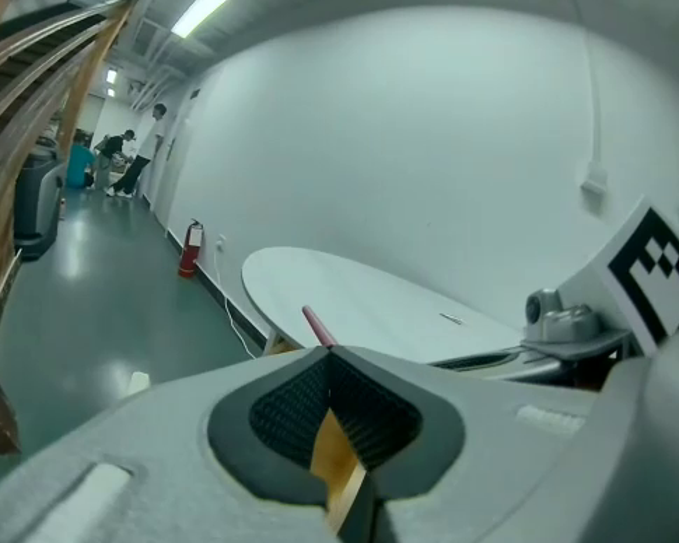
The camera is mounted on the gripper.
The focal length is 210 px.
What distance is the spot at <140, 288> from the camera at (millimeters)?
1198 millimeters.
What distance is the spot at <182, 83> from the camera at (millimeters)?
2276 millimeters.
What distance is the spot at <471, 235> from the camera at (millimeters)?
668 millimeters.
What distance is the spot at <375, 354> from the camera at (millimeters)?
101 millimeters.
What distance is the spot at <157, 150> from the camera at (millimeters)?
2598 millimeters.
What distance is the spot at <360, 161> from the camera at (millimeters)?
851 millimeters.
